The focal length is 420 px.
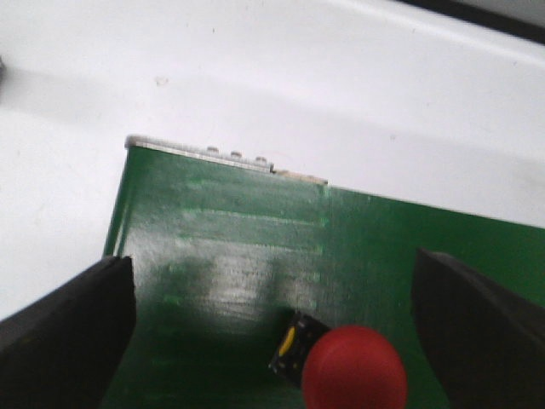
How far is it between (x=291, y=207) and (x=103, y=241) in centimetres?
13.1

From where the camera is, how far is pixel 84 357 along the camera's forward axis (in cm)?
8.0

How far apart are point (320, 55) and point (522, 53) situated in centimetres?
18.6

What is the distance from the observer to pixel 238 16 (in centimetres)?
32.6

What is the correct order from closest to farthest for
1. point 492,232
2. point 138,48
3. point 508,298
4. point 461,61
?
point 508,298
point 492,232
point 138,48
point 461,61

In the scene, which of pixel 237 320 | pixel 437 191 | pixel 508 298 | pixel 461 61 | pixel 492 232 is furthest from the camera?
pixel 461 61

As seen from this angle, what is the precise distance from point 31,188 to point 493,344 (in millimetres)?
280

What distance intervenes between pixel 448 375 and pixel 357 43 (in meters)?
0.30

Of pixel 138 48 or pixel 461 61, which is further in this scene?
pixel 461 61

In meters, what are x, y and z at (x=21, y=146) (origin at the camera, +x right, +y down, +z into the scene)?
(-0.165, -0.025, 0.277)

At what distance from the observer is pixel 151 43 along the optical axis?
0.31 metres

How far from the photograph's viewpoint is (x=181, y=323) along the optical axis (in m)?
0.21

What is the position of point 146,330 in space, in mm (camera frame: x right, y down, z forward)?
(-62, 71, 206)

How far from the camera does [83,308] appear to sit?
0.08 metres

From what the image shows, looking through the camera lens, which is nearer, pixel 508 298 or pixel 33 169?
pixel 508 298

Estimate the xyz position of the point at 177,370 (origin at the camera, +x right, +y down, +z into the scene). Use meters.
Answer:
(-0.047, 0.090, 0.205)

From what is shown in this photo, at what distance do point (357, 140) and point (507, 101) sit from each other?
5.60 inches

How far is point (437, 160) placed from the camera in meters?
0.33

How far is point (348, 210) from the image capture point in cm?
23.7

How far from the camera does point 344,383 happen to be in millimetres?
155

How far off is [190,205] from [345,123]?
155 millimetres

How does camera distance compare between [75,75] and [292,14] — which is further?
[292,14]

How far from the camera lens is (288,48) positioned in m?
0.33
